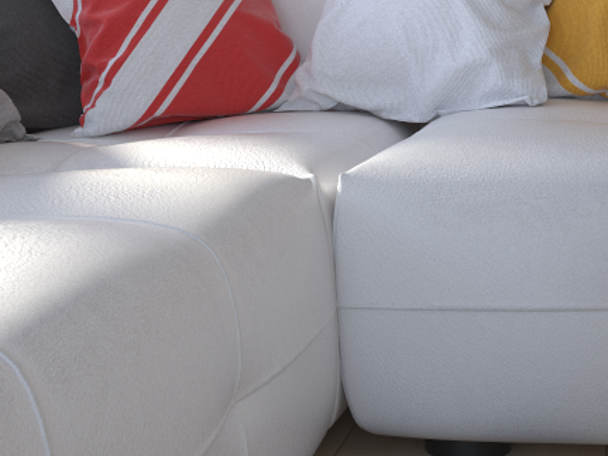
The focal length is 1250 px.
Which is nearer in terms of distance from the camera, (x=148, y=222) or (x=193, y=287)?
(x=193, y=287)

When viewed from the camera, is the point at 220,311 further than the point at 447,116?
No

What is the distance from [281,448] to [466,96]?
962mm

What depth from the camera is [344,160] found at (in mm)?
1833

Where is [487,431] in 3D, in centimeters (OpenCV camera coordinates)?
(23, 26, 164)

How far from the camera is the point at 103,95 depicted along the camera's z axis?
2.19 m

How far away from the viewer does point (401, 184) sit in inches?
63.6

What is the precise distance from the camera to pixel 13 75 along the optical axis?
2.26 meters

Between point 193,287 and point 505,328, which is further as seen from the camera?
point 505,328

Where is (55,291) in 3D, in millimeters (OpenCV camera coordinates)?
(-190, 49, 955)

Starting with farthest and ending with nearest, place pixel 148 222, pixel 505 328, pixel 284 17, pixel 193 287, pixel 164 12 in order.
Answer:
pixel 284 17, pixel 164 12, pixel 505 328, pixel 148 222, pixel 193 287

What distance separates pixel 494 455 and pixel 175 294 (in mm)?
781

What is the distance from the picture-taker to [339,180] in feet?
5.37

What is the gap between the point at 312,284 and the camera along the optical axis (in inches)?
59.3

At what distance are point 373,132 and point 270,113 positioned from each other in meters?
0.25

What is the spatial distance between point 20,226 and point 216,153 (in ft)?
1.98

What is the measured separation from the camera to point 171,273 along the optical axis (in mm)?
1115

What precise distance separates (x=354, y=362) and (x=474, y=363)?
155mm

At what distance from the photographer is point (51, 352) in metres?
0.88

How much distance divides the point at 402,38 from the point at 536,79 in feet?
0.81

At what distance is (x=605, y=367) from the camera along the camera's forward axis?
1572 millimetres

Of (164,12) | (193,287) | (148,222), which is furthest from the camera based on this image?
(164,12)

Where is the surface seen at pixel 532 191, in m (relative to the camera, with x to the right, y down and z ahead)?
(0.28, -0.05, 1.57)
